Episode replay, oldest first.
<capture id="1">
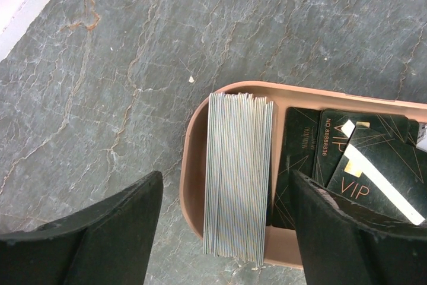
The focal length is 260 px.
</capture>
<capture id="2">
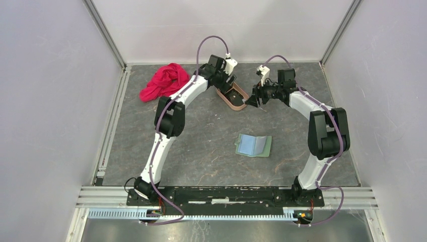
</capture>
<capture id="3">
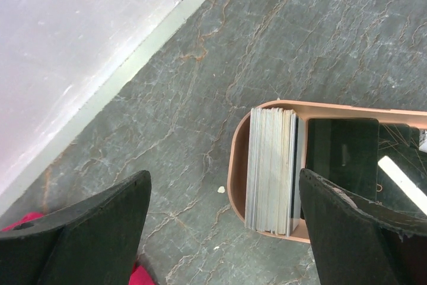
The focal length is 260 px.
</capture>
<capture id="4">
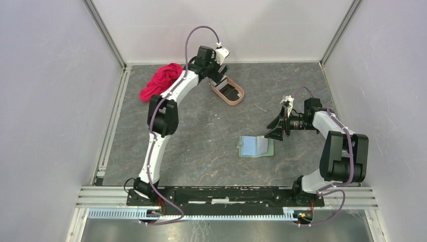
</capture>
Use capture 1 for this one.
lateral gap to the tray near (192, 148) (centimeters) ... left by 1.9
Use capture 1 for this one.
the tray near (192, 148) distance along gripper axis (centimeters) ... 1.4
